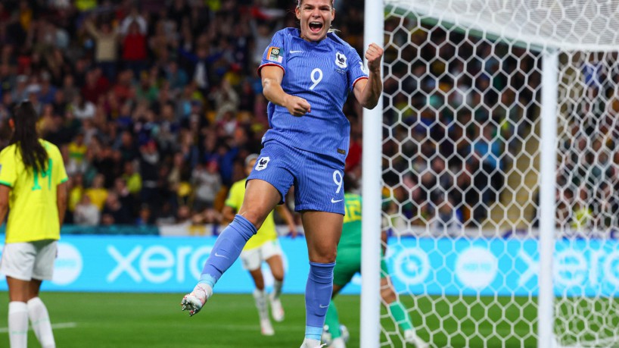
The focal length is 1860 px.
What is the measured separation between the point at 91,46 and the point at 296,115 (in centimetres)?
2924

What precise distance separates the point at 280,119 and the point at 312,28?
0.51 meters

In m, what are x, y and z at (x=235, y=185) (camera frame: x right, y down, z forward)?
(-0.83, 0.13, 20.84)

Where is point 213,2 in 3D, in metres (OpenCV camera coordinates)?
(-1.97, -3.50, 38.00)

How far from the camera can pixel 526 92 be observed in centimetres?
3100

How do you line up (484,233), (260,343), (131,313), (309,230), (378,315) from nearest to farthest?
1. (309,230)
2. (378,315)
3. (260,343)
4. (131,313)
5. (484,233)

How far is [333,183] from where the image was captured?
9.27 meters

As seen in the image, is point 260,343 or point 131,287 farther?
point 131,287

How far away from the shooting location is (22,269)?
40.5 ft

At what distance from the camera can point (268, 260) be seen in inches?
817

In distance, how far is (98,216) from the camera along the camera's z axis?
3072cm

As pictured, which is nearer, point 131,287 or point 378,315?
point 378,315

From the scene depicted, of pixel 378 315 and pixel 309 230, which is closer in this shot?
pixel 309 230

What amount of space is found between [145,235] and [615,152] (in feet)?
34.7

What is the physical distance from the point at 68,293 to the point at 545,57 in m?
14.9

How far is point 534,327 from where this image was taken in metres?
19.9

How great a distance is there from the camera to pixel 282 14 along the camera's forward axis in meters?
37.2

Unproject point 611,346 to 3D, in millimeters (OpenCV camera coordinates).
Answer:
(2577, 1474, 15875)

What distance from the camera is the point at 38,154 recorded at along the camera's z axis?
12.6m

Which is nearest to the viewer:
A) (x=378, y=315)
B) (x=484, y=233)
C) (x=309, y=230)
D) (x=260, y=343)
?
(x=309, y=230)

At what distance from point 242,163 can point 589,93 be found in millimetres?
12643

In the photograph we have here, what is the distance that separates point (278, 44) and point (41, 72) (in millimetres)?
27471

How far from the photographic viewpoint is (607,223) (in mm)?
21578
